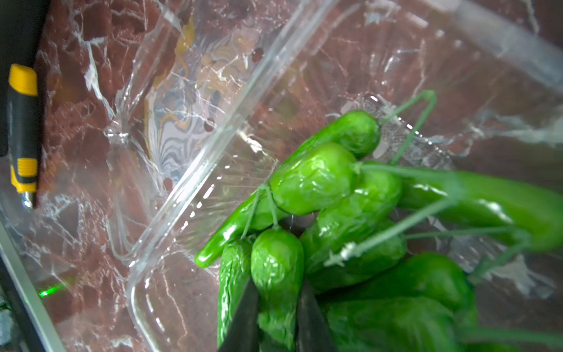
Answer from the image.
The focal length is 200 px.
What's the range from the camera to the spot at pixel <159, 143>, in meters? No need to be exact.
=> 0.17 meters
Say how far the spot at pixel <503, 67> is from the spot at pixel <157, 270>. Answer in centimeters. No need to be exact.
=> 25 centimeters
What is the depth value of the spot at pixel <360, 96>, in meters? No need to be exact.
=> 0.11 meters
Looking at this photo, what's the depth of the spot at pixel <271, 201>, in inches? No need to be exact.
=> 4 inches
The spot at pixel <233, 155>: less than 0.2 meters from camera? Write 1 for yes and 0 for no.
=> 1
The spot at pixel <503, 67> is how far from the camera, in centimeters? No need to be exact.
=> 9 centimeters
